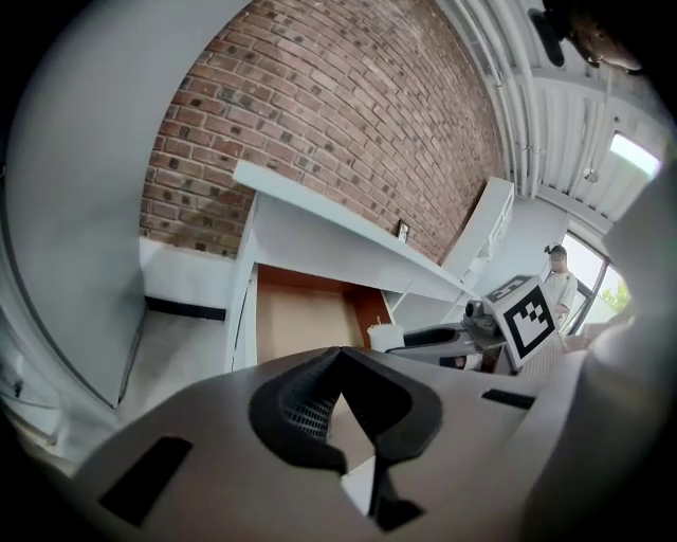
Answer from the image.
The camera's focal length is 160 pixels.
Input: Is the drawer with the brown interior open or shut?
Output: Open
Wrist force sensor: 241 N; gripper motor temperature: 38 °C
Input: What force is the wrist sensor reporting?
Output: The wrist force sensor is reporting 241 N.
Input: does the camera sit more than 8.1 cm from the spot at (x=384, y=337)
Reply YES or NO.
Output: YES
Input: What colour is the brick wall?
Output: Reddish brown
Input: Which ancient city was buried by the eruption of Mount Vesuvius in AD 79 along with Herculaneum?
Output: Pompeii was buried along with Herculaneum in that eruption.
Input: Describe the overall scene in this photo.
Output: A wide-angle wrist view looks past a dark gripper towards white furniture standing against a brick wall. Another gripper carrying a black-and-white square marker is near the furniture. A person stands in the background by a bright window, under a white ceiling with pipes.
